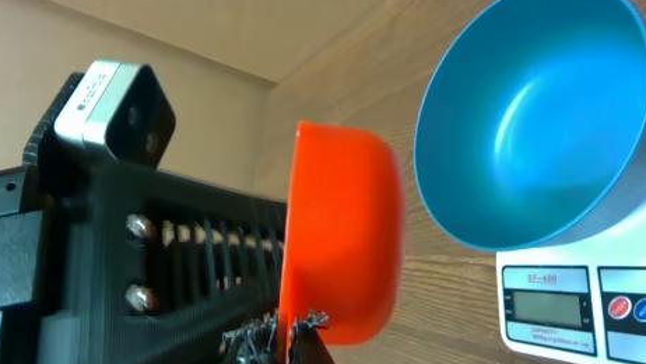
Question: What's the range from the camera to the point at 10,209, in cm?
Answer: 11.4 centimeters.

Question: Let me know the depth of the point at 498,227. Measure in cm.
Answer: Around 31.7 centimeters.

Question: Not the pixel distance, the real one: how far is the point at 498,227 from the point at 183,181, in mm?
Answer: Somewhere around 243 millimeters.

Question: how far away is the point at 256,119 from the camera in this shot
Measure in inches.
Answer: It's about 39.8 inches away.

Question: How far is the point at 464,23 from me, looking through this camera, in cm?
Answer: Looks like 49.4 centimeters.

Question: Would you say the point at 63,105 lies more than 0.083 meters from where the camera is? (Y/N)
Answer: Y

